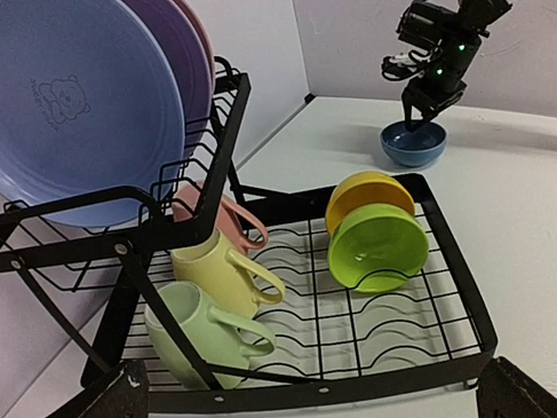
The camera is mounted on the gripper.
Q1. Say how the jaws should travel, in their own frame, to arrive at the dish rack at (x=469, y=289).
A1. Right: 0.156 meters, down: 0.158 meters and forward: 0.223 meters.

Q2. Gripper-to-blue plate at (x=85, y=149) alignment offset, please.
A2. Left: 0.171 meters and up: 0.004 meters.

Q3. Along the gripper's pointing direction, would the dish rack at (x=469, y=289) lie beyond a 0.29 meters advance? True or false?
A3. False.

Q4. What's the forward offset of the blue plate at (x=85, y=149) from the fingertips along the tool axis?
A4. Roughly 0.182 meters.

